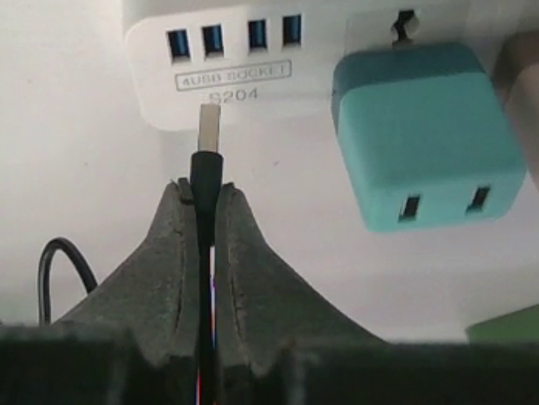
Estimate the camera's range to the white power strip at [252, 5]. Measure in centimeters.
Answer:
approx. 17.3cm
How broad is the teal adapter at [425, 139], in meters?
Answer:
approx. 0.043m
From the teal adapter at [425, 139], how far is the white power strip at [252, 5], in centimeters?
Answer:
approx. 5.5cm
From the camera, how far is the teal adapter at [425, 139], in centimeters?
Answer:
approx. 16.4cm
